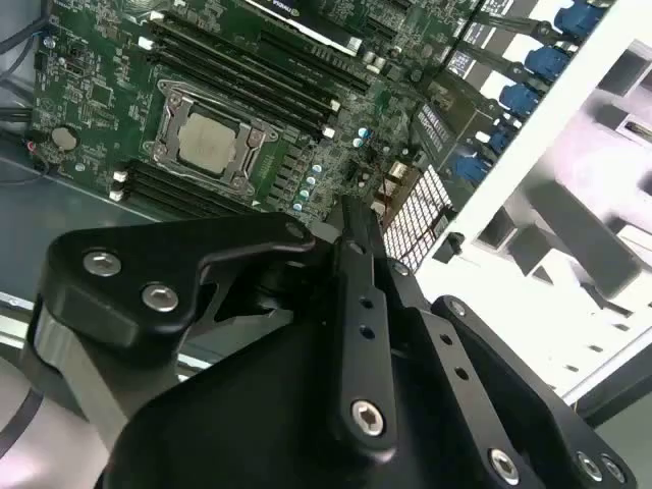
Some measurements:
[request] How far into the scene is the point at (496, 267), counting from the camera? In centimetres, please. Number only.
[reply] 42
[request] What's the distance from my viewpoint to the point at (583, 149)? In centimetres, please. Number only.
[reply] 35
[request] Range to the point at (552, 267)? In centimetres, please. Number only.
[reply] 41
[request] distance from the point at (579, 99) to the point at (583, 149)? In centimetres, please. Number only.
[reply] 21
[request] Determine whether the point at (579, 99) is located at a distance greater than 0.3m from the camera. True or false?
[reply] false
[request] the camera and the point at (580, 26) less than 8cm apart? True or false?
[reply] false
